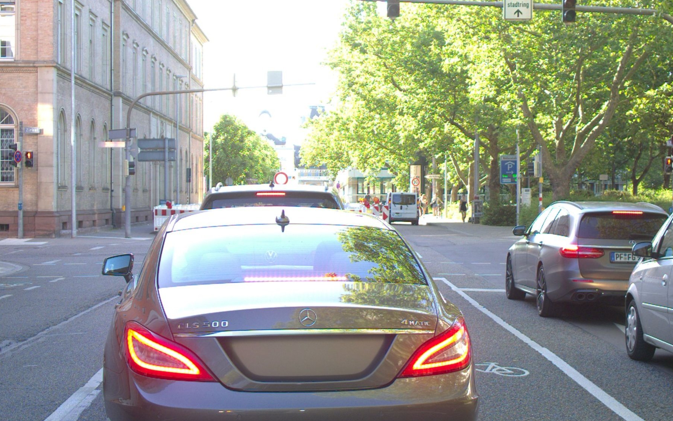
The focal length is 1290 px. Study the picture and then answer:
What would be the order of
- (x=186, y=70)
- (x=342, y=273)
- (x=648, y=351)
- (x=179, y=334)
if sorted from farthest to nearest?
(x=186, y=70) → (x=648, y=351) → (x=342, y=273) → (x=179, y=334)

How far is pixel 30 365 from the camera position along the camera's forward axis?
11629mm

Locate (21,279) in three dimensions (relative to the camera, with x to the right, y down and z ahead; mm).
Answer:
(-5876, 1270, 23985)

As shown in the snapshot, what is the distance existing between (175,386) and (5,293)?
51.1 ft

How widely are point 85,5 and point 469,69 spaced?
1014 inches

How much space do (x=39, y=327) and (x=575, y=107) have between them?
4065cm

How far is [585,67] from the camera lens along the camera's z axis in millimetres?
53182

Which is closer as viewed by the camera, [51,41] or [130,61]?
[51,41]

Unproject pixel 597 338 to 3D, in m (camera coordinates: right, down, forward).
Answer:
(2.87, 1.39, 14.16)

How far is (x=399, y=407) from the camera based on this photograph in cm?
573

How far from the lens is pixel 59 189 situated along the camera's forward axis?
4427 cm

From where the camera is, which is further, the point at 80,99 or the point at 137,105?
the point at 137,105

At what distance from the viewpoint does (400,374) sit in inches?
226

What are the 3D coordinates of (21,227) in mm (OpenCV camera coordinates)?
(-10913, 575, 44497)

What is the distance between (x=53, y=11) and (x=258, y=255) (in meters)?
40.2

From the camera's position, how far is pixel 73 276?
24.3 m

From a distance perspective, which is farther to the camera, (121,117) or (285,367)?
(121,117)

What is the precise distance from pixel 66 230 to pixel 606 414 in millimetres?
36792

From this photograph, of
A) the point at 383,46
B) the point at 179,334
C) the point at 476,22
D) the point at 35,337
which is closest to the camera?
the point at 179,334

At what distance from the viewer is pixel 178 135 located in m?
73.3

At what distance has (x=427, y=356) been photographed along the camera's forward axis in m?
5.82

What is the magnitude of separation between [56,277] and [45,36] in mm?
21599

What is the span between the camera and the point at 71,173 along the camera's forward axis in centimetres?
4583
